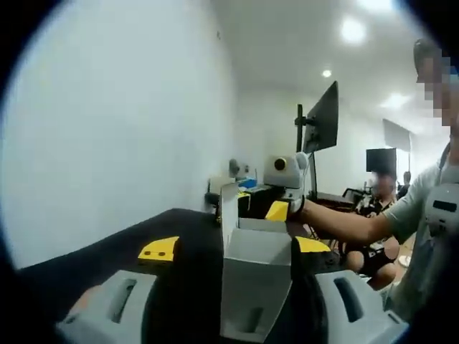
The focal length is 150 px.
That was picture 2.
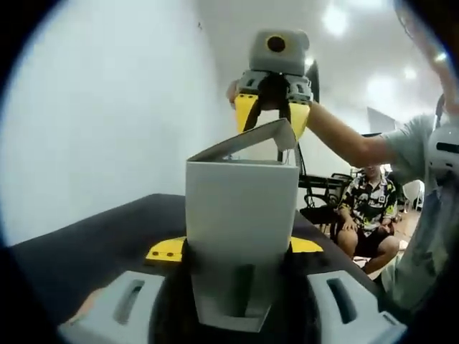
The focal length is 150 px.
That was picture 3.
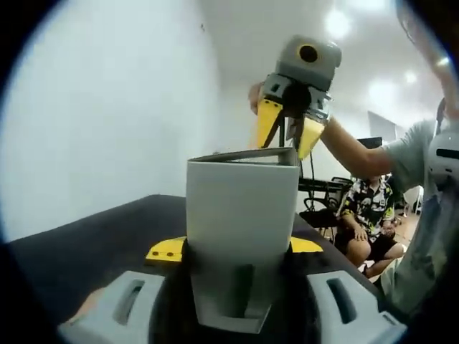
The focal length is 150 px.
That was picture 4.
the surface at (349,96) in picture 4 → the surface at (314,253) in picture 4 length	3475 millimeters
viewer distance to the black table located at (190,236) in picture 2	475 millimeters
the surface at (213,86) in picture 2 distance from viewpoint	1186 millimeters
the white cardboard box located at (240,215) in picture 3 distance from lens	86 millimeters
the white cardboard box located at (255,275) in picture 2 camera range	110 millimeters
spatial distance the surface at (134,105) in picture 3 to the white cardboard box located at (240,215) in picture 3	657 millimeters
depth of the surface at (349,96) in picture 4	2074 millimeters
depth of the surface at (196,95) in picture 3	1241 millimeters
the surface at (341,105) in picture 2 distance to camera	2021 millimeters
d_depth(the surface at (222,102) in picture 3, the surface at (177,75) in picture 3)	1434 millimeters
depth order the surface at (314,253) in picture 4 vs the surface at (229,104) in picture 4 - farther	The surface at (229,104) in picture 4
